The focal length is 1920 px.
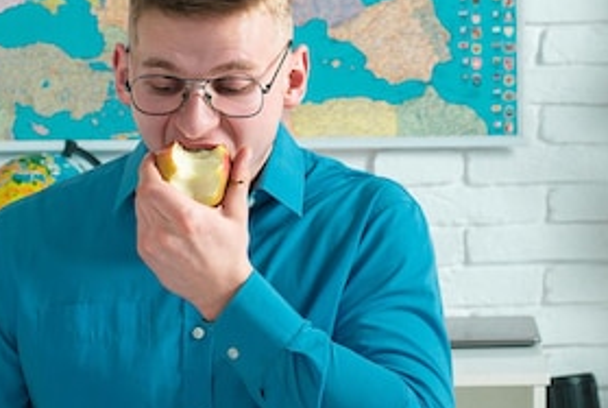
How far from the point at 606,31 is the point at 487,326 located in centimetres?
62

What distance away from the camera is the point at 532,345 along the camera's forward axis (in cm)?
341

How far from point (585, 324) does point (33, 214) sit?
1849mm

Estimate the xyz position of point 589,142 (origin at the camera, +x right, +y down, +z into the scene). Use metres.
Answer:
(0.55, -0.12, 3.67)

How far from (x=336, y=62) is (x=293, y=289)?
1.65 meters

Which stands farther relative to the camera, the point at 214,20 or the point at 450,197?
the point at 450,197

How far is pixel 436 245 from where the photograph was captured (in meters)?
3.67

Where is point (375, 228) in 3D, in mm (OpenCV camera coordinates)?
(76, 25, 2030)

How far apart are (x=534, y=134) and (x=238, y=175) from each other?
185 cm

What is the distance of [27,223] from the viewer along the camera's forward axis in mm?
2064

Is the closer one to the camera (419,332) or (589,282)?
(419,332)

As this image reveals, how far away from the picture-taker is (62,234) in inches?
80.8

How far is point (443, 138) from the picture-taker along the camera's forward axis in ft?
12.0

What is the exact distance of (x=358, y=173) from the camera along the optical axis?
84.0 inches

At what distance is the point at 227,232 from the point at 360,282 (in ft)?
0.77

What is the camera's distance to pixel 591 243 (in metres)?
3.69

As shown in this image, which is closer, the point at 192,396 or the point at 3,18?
the point at 192,396

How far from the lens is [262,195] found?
6.76ft

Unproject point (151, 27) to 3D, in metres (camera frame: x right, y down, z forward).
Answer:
(-0.15, -0.18, 1.92)

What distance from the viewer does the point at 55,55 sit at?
11.9ft

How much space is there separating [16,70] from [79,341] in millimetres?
1712
